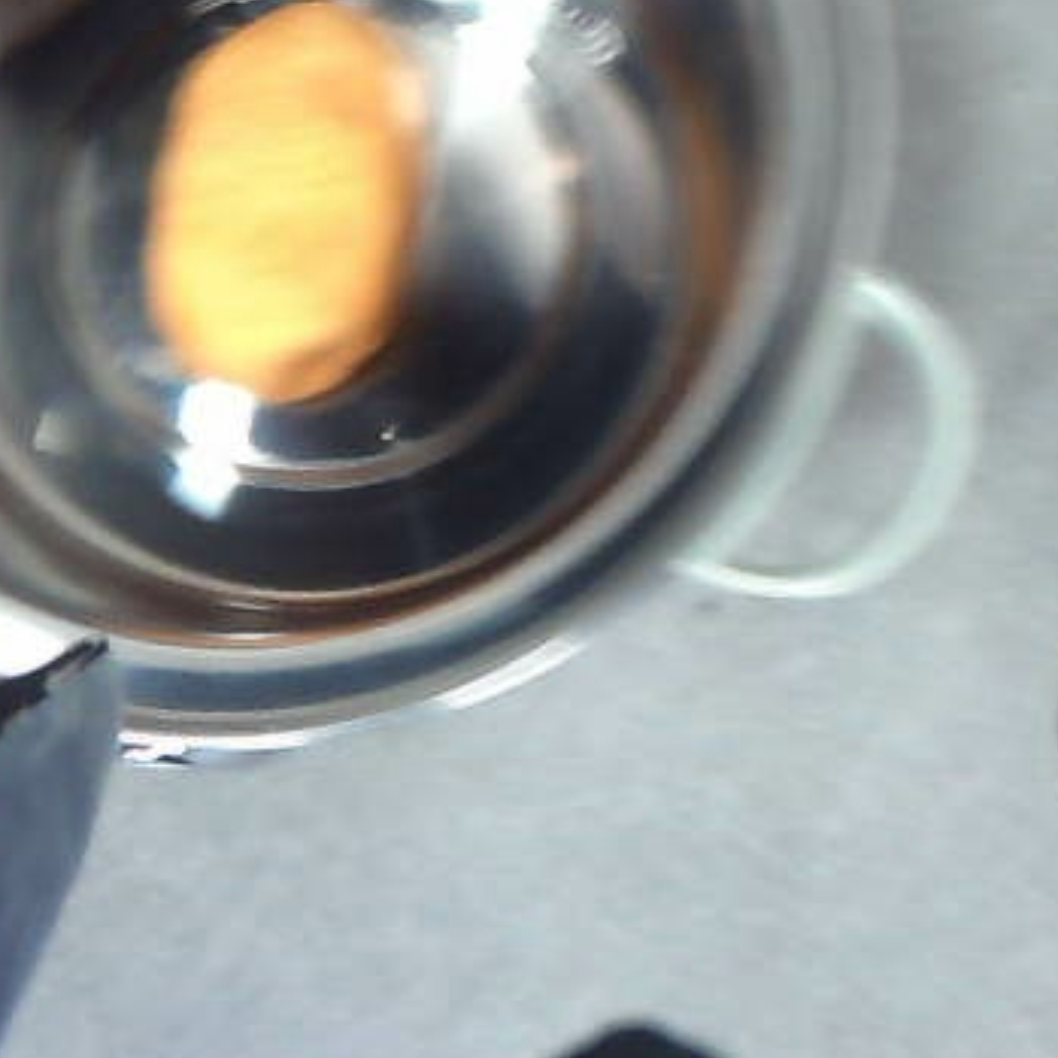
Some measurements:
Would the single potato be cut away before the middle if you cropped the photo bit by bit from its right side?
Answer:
No
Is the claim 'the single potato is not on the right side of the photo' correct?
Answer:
Yes
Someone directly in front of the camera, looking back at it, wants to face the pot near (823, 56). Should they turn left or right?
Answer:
Left
